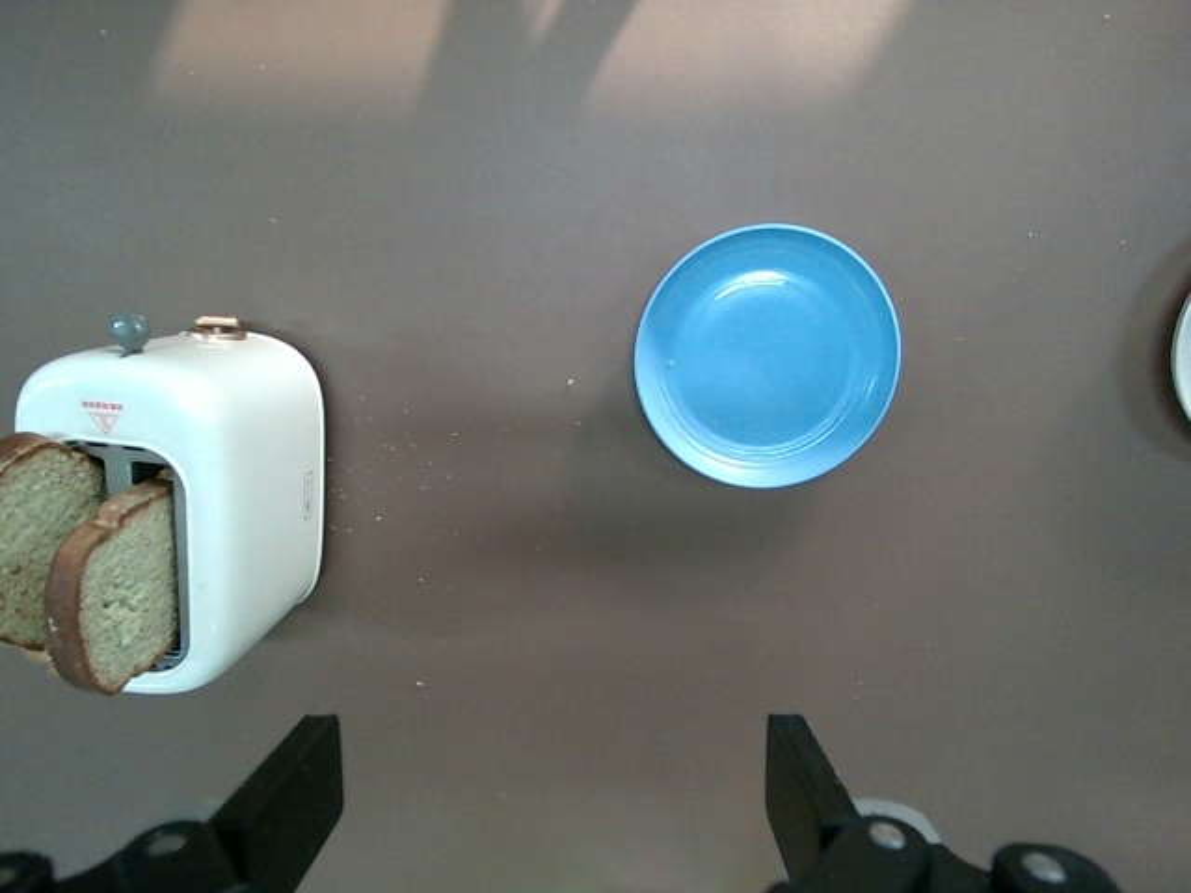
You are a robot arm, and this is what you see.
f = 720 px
To fix the centring error on the toaster, should the camera be rotated left or right?

Left

Seen through the back of a slide of this image, which side holds the toaster, left or right?

Right

